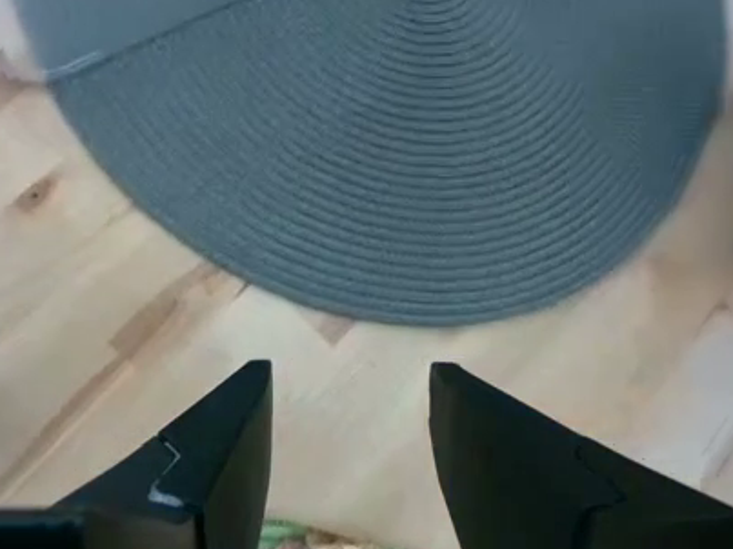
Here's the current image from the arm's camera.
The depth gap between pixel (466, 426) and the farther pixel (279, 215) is 160 mm.
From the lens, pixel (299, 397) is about 241 mm away.
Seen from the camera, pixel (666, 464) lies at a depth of 299 mm.
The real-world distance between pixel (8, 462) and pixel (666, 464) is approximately 293 mm.
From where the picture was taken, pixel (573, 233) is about 300 mm away.
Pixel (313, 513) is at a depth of 236 mm.
